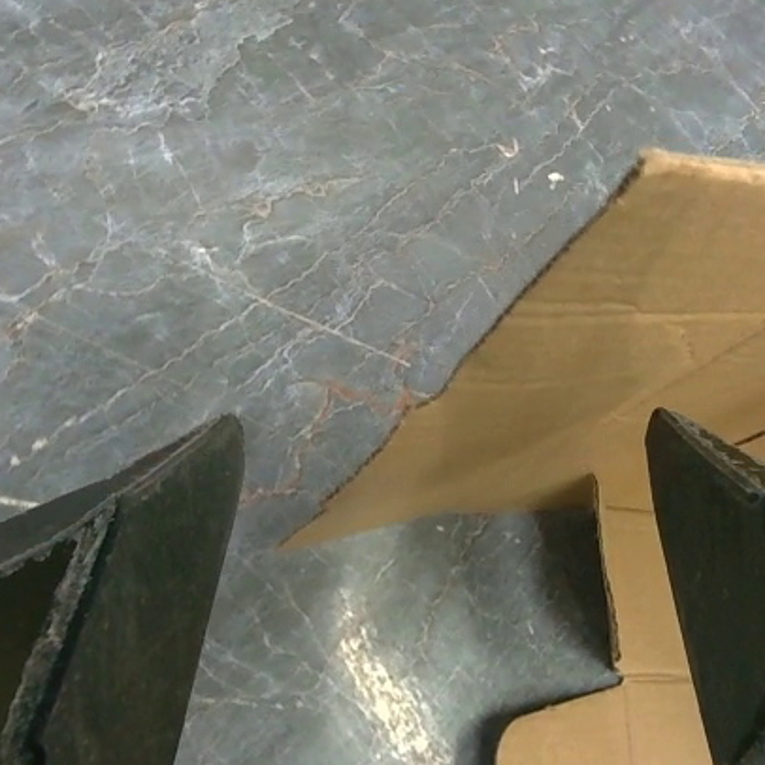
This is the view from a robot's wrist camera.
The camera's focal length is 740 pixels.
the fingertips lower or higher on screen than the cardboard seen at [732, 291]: lower
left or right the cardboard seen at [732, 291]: right
